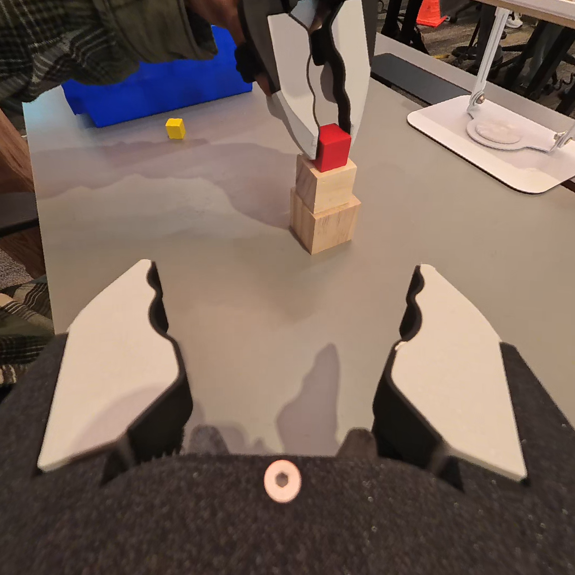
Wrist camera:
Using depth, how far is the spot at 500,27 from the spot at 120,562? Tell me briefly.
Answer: Approximately 0.589 meters.
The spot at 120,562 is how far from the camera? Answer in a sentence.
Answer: It's 0.042 meters away.
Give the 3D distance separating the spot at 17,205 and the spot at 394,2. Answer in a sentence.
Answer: It comes to 2.765 meters.
